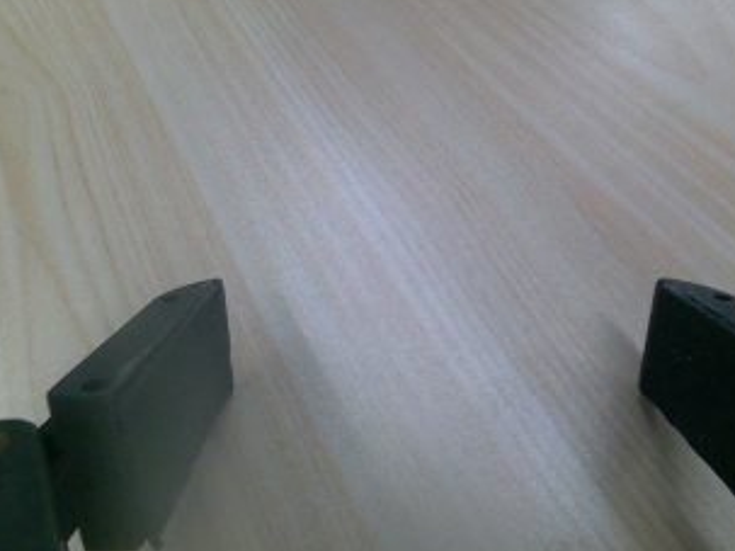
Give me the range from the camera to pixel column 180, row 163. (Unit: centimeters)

13.2 cm

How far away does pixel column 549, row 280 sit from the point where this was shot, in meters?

0.112 m

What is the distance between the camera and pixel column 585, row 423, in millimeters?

97 mm

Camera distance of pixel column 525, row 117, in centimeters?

13.5 cm

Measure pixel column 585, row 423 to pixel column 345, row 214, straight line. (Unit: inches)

2.6 in

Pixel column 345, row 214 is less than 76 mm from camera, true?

No

